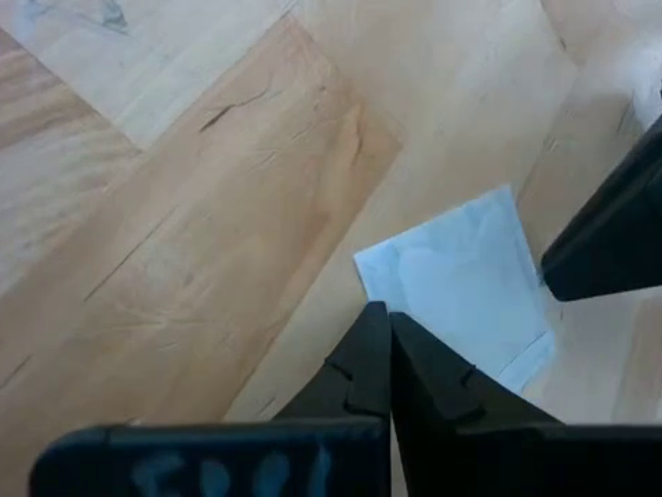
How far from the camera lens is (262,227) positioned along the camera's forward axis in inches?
3.91

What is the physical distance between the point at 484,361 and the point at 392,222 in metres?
0.05

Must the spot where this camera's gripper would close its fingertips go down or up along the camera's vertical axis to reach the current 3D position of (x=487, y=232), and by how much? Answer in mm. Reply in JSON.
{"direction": "up", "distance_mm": 25}

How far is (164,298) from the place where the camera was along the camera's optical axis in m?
0.09

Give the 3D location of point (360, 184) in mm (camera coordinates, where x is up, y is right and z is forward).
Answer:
(16, 7, 112)

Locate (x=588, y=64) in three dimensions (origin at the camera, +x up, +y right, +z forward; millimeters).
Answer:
(69, 96, 162)

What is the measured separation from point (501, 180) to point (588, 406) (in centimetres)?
9.2

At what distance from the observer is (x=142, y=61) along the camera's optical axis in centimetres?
8.8

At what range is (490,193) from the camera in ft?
0.43

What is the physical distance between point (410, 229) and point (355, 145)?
26mm

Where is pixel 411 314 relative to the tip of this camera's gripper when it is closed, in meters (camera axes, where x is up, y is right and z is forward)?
(0.003, 0.007, 0.008)

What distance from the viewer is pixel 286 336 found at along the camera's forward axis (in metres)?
0.10

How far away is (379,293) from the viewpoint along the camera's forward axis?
0.11 m

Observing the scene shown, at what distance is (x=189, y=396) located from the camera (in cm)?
9.1

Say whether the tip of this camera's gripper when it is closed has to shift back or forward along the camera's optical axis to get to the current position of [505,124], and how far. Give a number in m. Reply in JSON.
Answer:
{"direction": "forward", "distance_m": 0.029}

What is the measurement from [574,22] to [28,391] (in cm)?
19.9

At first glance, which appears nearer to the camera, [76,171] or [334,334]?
[76,171]

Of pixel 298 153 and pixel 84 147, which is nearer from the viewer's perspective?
pixel 84 147

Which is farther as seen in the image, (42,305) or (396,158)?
(396,158)

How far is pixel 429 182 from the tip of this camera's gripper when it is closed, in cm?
4.2

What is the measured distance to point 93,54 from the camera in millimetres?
84

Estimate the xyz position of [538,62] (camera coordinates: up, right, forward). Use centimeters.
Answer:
(6.3, 7.1, 14.9)

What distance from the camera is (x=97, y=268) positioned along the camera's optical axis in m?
0.08

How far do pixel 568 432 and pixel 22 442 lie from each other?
8.6 centimetres

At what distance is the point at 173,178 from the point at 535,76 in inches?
4.85
